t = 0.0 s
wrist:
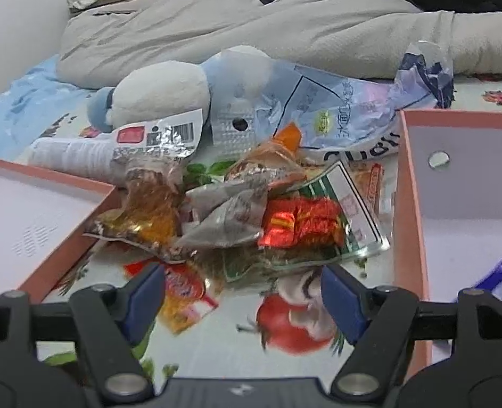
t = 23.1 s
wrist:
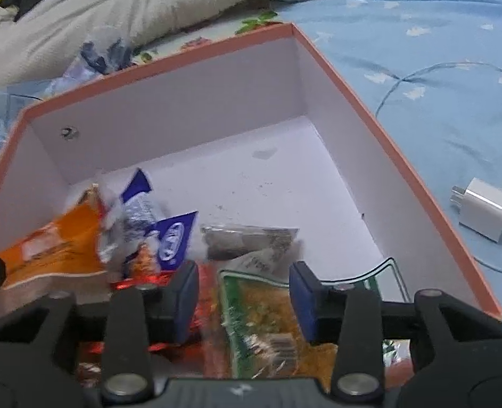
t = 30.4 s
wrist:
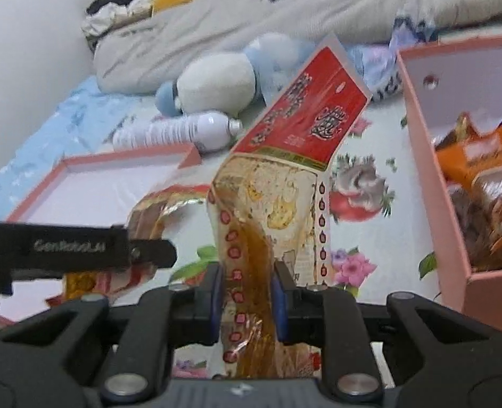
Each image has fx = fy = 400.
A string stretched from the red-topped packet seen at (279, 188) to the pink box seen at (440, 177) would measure 146 mm.
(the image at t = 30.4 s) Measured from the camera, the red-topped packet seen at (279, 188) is 149 mm away.
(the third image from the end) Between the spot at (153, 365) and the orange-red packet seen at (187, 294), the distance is 74 mm.
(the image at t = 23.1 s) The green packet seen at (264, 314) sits 244 mm from the camera.
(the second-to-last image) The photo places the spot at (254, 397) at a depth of 56 mm.
